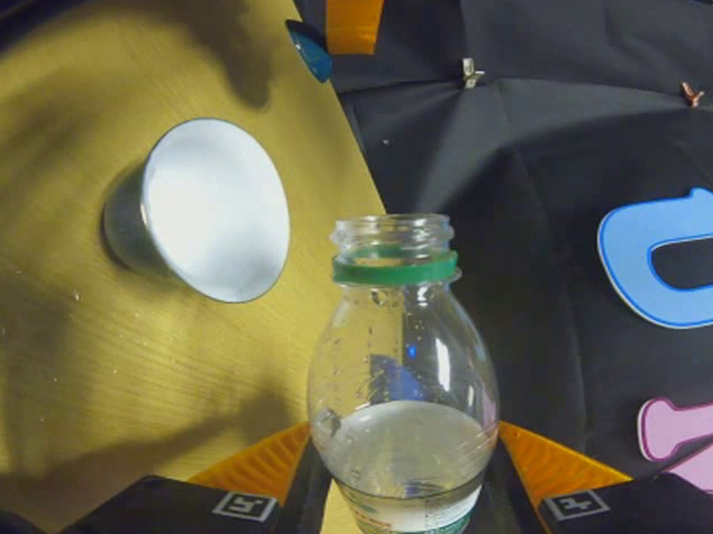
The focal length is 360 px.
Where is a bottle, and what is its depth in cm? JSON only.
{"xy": [401, 371], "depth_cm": 8.8}
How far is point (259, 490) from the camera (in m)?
0.079
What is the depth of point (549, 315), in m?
0.519
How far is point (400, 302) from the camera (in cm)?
8.7
